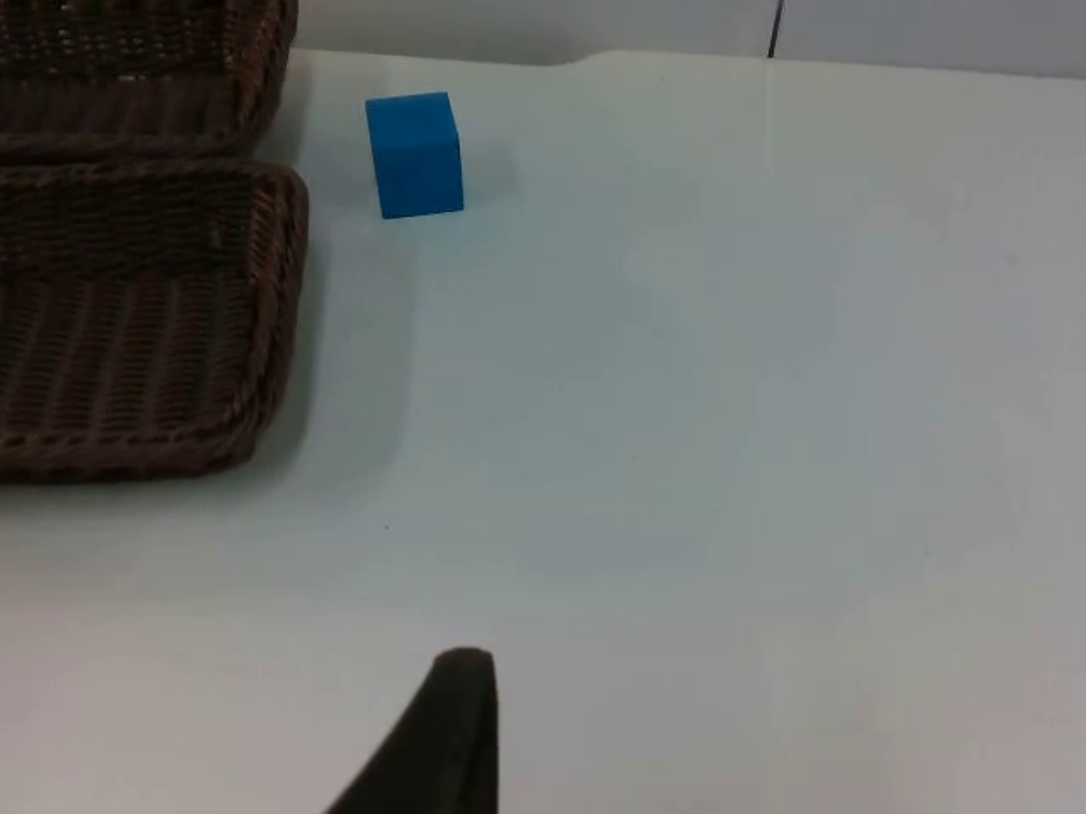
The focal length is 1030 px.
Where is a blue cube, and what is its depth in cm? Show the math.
Location: (413, 128)
Edge pixels: (409, 96), (423, 214)
Apparent size = √((423 - 409)² + (214 - 96)²) = 119 px
Actual size ≈ 6.7 cm
Depth = focal length · actual size / apparent size = 1030 · 6.7 / 119 = 58.0 cm
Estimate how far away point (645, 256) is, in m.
0.592
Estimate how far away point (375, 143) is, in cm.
57.7
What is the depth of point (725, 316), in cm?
56.0
